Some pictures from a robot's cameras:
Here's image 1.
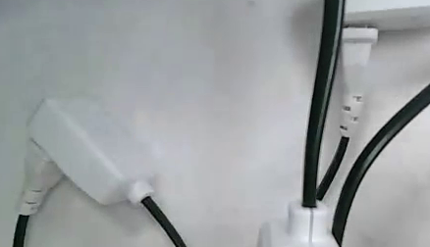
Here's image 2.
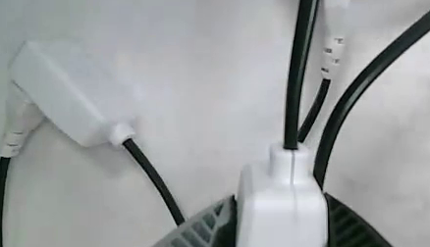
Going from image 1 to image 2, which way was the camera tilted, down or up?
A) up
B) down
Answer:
B)
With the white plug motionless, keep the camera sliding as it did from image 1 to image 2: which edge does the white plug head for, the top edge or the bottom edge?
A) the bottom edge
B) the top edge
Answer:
B)
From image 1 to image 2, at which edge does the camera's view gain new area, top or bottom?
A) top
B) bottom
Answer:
B)
